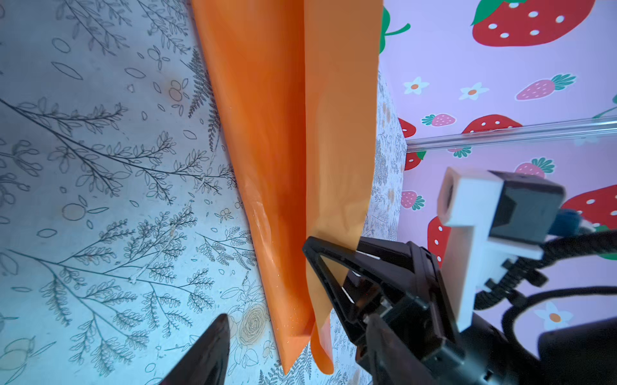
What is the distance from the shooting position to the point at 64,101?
11.4 cm

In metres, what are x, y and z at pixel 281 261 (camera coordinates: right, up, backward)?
(-0.019, -0.059, -0.230)

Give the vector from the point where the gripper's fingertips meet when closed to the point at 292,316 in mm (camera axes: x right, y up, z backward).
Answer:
(-7, -72, -155)

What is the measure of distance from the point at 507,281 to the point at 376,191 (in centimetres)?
41.9

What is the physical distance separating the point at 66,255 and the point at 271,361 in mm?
221

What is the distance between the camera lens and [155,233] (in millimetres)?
150

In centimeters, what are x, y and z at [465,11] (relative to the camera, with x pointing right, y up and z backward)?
(32.2, 34.8, -41.9)

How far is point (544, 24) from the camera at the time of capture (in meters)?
0.414

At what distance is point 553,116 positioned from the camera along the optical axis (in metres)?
0.597

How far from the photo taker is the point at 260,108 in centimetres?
19.8

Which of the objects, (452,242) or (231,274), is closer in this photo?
(452,242)

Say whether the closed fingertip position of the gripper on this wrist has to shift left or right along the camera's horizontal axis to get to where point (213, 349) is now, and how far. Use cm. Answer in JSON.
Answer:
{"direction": "left", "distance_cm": 2.9}

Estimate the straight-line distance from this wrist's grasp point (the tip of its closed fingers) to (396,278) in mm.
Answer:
80

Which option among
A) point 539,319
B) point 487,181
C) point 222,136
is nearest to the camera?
point 487,181

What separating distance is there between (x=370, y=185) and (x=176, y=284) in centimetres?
16.2

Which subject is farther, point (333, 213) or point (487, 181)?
point (333, 213)

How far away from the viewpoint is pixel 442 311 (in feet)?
0.440

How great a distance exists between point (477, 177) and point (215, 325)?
0.145m

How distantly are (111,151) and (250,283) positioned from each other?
0.154 metres

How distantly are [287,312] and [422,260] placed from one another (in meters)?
0.151

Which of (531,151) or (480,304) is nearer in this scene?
(480,304)

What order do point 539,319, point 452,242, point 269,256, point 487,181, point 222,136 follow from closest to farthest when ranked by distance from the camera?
point 487,181 < point 452,242 < point 222,136 < point 269,256 < point 539,319

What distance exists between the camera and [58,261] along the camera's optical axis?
114 millimetres

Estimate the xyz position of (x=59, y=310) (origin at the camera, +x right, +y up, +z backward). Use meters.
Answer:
(-0.129, -0.054, -0.115)

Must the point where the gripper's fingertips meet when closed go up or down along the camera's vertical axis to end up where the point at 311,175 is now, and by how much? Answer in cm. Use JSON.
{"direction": "up", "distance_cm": 7.0}

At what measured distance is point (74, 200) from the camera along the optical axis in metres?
0.118

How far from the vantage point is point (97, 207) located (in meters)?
0.126
